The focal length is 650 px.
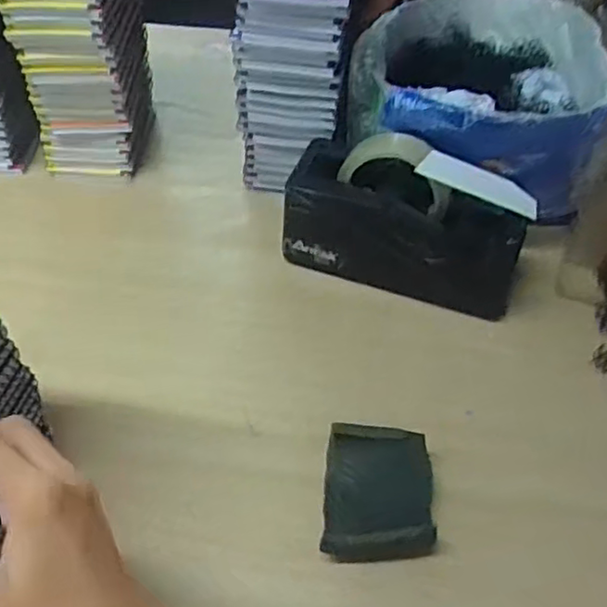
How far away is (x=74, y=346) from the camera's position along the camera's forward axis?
1.748 feet

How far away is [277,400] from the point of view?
0.52 metres

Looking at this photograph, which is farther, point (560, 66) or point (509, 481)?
point (560, 66)

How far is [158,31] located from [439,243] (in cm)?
54.8

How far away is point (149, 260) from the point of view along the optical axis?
65.0cm

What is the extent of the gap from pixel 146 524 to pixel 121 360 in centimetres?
14.1

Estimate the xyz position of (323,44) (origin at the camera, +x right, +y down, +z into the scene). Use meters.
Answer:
(0.016, -0.212, 0.545)

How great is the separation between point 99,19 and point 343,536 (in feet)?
1.57

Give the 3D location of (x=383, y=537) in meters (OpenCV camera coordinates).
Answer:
(0.052, 0.153, 0.423)

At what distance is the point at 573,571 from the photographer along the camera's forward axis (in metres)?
0.46

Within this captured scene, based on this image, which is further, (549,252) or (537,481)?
(549,252)

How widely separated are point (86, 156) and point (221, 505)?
41.3 cm

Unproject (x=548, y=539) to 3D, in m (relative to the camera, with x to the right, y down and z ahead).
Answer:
(0.175, 0.170, 0.473)

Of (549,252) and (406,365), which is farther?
(549,252)

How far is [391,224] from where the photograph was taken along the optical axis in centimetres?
58.2

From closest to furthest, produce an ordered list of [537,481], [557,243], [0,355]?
[0,355], [537,481], [557,243]

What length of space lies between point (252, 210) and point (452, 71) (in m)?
0.26

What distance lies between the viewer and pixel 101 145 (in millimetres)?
674

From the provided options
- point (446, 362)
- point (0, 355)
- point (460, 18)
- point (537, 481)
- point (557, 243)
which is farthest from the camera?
point (460, 18)

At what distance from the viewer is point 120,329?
552 mm

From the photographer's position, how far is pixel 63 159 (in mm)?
682

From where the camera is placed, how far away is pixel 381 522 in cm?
43.2

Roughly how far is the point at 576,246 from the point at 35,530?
529mm
